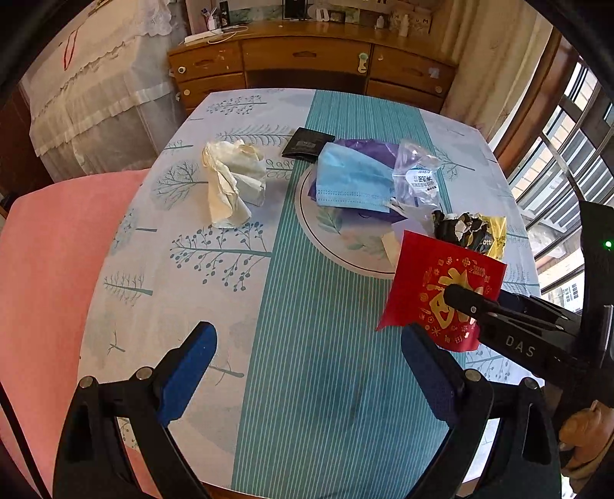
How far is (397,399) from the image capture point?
185mm

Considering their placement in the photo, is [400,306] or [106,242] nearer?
[400,306]

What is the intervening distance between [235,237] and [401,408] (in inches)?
9.83

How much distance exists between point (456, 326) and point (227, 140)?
39.1 cm

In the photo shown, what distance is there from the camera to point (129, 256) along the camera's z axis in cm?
24.3

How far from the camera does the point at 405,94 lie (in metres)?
0.71

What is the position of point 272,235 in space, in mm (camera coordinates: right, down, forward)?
(-36, -26, 256)

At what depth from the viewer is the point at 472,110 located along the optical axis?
50.6 cm

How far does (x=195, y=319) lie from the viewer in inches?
8.45

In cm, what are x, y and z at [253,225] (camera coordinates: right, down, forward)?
(-5.9, -3.8, 26.1)

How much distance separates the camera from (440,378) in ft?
0.22

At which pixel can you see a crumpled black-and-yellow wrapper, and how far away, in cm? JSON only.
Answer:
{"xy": [472, 230], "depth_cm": 19.7}

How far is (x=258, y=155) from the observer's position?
21.7 cm

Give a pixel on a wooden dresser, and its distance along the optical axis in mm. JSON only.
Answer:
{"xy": [307, 65], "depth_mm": 670}

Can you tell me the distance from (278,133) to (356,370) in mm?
343

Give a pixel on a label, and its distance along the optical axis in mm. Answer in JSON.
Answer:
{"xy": [418, 177], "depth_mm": 222}

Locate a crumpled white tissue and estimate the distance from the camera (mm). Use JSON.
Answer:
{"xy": [232, 184], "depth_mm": 206}

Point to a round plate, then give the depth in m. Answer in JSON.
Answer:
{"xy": [338, 238], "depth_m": 0.256}

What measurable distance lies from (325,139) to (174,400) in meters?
0.34

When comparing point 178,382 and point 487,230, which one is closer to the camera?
point 178,382

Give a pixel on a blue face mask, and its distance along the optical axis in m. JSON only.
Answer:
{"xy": [351, 184], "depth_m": 0.225}

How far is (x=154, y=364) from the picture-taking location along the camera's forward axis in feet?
0.63

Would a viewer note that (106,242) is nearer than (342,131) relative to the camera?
No
